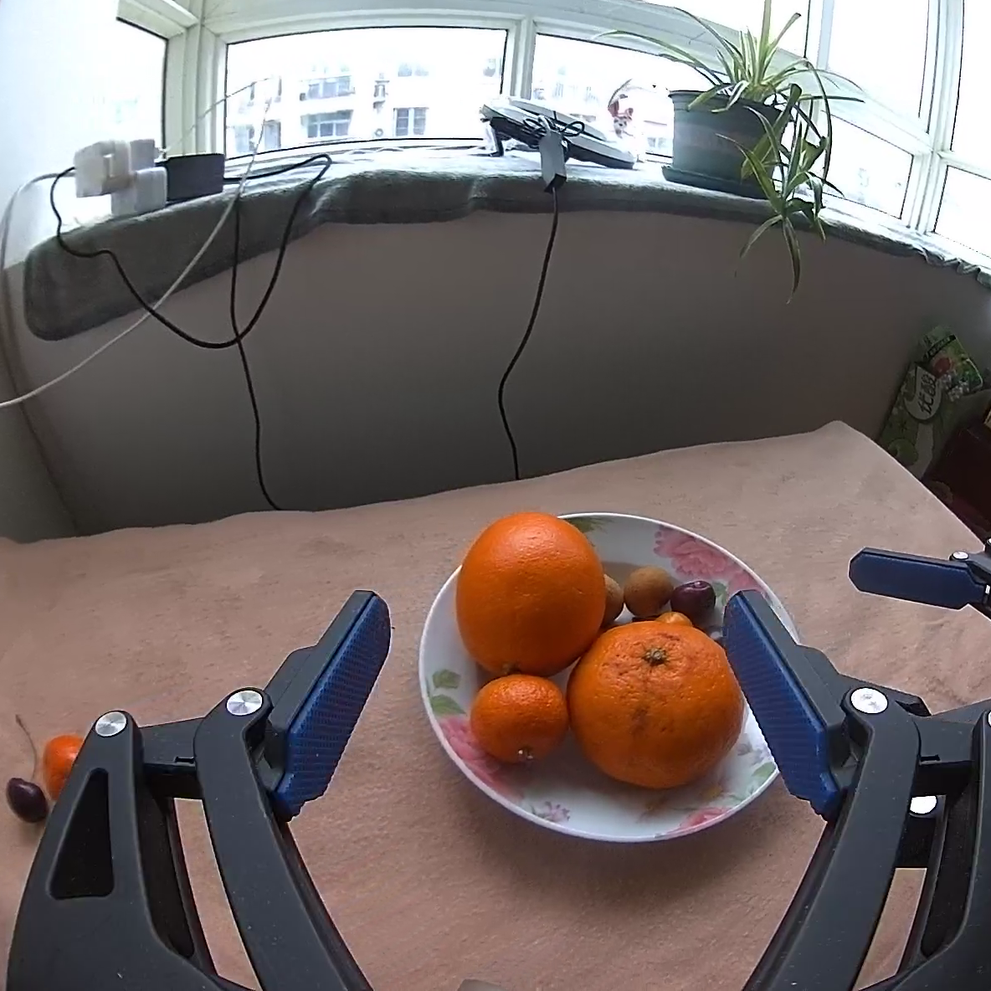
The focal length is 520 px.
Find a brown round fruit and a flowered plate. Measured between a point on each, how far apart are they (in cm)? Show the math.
Brown round fruit: pixel (648, 588), depth: about 25.4 cm
Flowered plate: pixel (559, 793), depth: about 16.9 cm
Difference in the image plane: about 7.8 cm
Depth difference = 25.4 - 16.9 = 8.5 cm
Distance = sqrt(difference in the image plane^2 + depth difference^2) = sqrt(7.8^2 + 8.5^2) = 11.5 cm
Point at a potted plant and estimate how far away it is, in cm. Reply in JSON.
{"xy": [755, 135], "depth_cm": 41.4}
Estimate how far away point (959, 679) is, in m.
0.22
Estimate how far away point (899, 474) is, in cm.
40.4
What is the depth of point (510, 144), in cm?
68.8
